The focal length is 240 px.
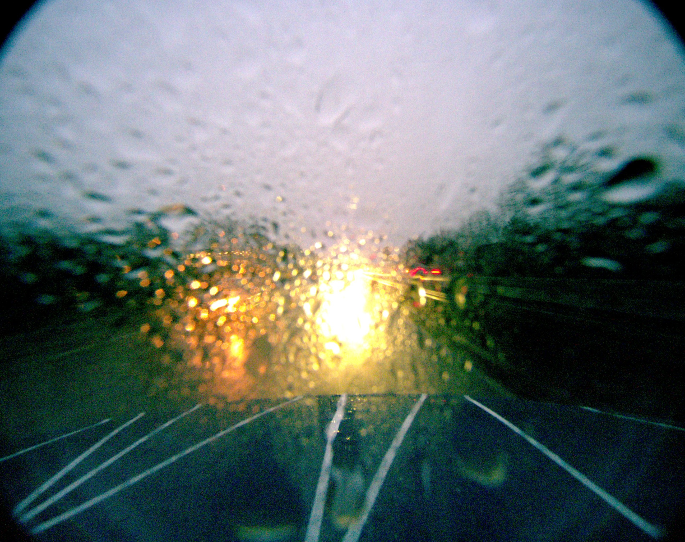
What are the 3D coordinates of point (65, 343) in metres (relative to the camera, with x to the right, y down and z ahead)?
(-7.48, 1.86, 6.46)

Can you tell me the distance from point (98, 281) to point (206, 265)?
1836 cm

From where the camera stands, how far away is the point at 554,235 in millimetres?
24426

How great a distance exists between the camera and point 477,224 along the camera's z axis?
42720 mm

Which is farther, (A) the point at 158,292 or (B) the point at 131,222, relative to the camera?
(A) the point at 158,292

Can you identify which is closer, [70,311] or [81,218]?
[70,311]

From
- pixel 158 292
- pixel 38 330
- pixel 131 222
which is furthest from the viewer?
pixel 158 292

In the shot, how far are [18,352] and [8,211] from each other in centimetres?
1237

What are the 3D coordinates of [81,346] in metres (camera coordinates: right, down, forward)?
(-6.67, 1.83, 6.10)

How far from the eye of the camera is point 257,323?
8.24 metres

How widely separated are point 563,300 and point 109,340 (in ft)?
33.7

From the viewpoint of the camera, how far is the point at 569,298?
3.66 meters

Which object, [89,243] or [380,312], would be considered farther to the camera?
[89,243]

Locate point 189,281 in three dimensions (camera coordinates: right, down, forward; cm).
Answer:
(-1588, 79, 2469)

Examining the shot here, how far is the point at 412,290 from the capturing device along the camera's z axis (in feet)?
37.9

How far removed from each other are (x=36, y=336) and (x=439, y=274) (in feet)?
73.3

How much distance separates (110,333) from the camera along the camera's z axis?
7427mm

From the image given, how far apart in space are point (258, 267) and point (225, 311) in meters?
36.6

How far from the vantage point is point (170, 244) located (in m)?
15.5

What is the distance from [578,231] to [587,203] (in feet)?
8.28

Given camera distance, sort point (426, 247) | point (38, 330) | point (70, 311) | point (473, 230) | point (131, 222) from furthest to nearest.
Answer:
point (426, 247) → point (473, 230) → point (131, 222) → point (70, 311) → point (38, 330)

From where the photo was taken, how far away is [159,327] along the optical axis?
812 cm

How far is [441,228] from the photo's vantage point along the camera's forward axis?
60.0 metres
